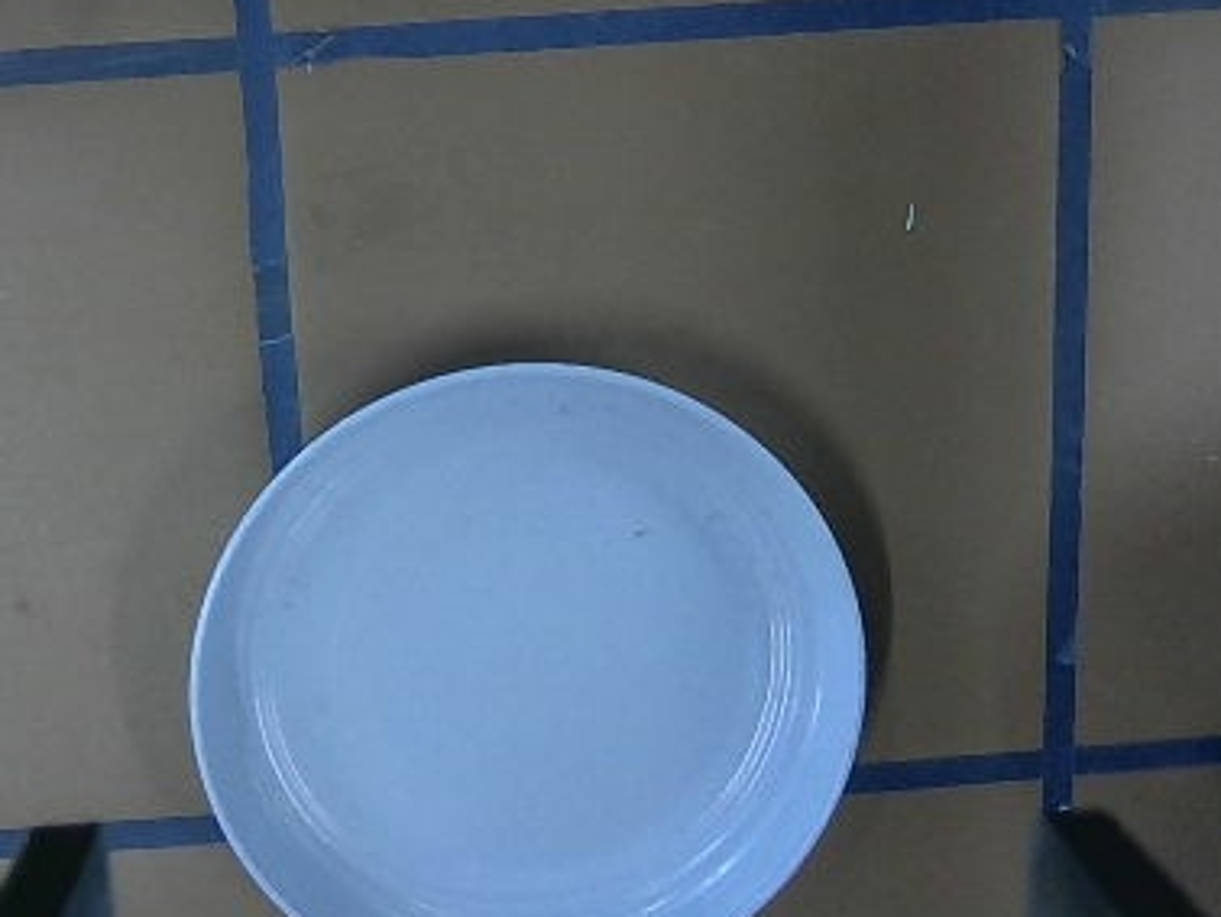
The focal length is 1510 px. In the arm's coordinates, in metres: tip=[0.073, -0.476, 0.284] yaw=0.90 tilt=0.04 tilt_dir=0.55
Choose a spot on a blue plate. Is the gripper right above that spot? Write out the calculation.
Blue plate: at (529, 672)
Going straight down, the gripper lands at: (455, 388)
Error right in the picture ≈ 0.022 m
Error up in the picture ≈ -0.094 m
Picture right, in the arm's axes = (cos(yaw), sin(yaw)) = (cos(0.90), sin(0.90)) = (0.622, 0.783)
Picture up, in the arm's axes = (-sin(yaw), cos(yaw)) = (-0.783, 0.622)
Move = error right × picture right + error up × picture up = 0.022 × (0.622, 0.783) + (-0.094) × (-0.783, 0.622) = (0.087, -0.041) m
Target = tip + move = (0.073, -0.476) + (0.087, -0.041) = (0.160, -0.517) m
Length of the move = √(0.087² + (-0.041)²) = 0.096 m
Lined up (within 0.02 m)? 0.096 ≥ 0.02, so no
